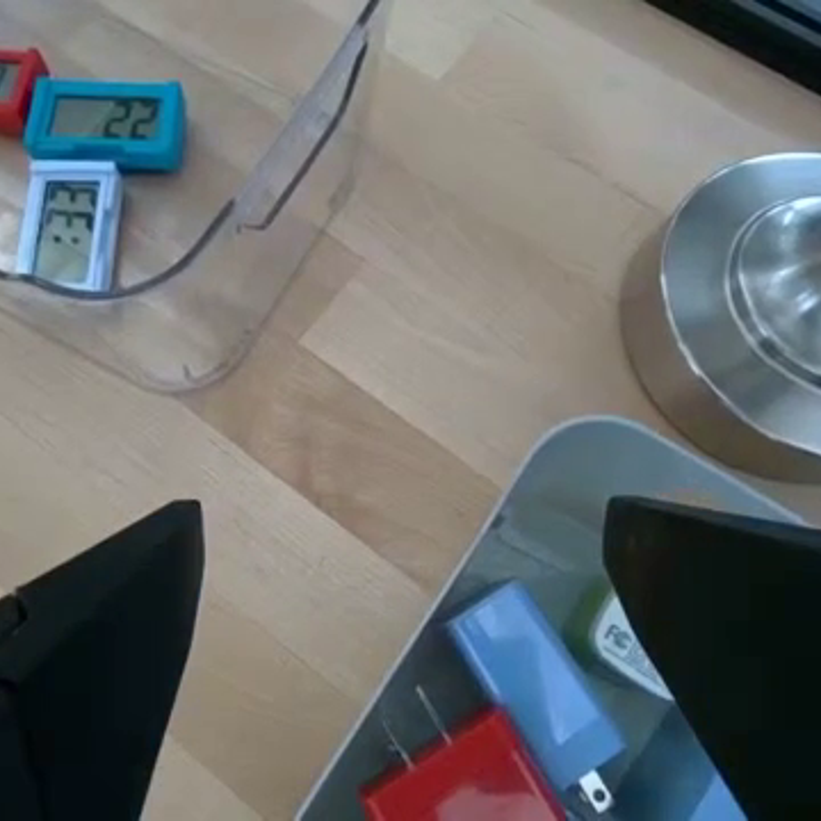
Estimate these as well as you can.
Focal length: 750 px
How far does the hand have to reach forward to get level with the grey tray at <587, 493>? Reply in plain English.
=> About 4.4 inches.
Do we move right or left to line up with the grey tray at <587, 493>? Reply in plain English.
=> That's right.
